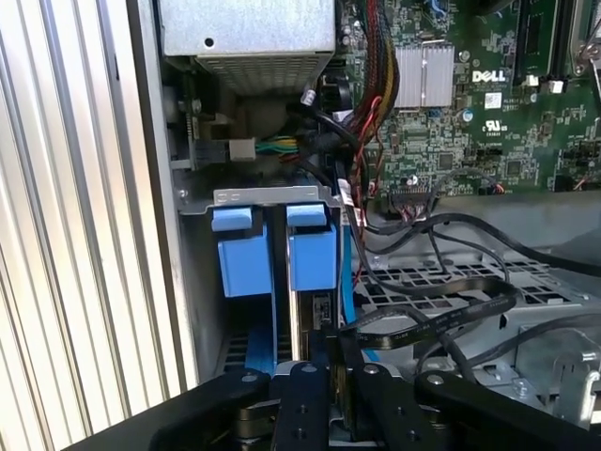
range to the motherboard near [442, 142] (mm) ... 294
Distance (the spot at pixel [205, 167], the spot at pixel [40, 301]) (mm) ... 236
true distance the spot at pixel [257, 53] to the motherboard near [442, 142] (mm) ... 204
the disk near [312, 255] range from camera (mm) ... 164
farther from viewpoint the spot at pixel [40, 301] vs the spot at pixel [533, 39] ... spot at pixel [40, 301]
more distant: the spot at pixel [257, 53] or the spot at pixel [205, 167] ... spot at pixel [205, 167]
